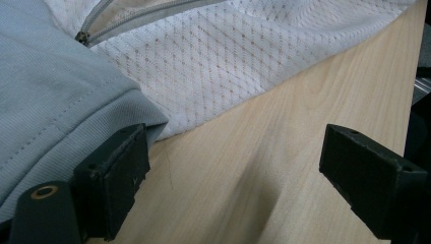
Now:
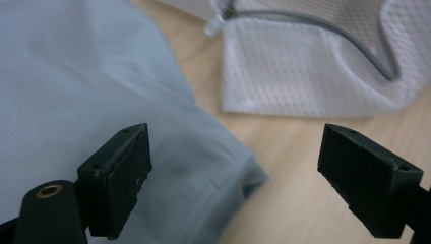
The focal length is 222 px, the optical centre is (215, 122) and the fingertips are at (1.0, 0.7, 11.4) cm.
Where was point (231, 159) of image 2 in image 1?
[93, 88]
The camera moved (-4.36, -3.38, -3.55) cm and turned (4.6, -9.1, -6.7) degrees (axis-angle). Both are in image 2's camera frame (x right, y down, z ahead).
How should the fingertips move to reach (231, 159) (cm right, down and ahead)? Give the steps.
In image 1: (93, 88)
Lens distortion: small
Corrected for the turn = (93, 88) rotated by (-4.6, 9.1, 6.7) degrees = (140, 97)
Parallax in x = 140 − 231 = -91 px
Pixels from centre = 140 − 215 = -75 px
Depth = (focal length × move right − pixels from centre × move ahead) ÷ parallax = (222 × (-4.36) − (-75) × (-3.55)) ÷ (-91) = (-967.92 − 266.25) ÷ (-91) = -1234.17 ÷ (-91) = 13.6 cm
Right of the camera = (x − centre x) × depth ÷ focal length = (231 − 215) × 13.6 ÷ 222 = 1.0 cm
Down from the camera = (y − centre y) × depth ÷ focal length = (159 − 122) × 13.6 ÷ 222 = 2.3 cm
Offset = (right, down, depth) − fingertips = (1.0, 2.3, 13.6) − (1.0, 0.7, 11.4) = (0.0, 1.6, 2.2) cm
Between the fingers? no
